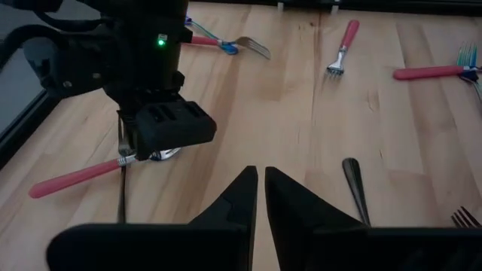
In the end effector frame, the vertical misalignment between the approach axis and the dark fork at (464, 220) is 11 cm down.
Relative to the end effector, the dark fork at (464, 220) falls on the right.
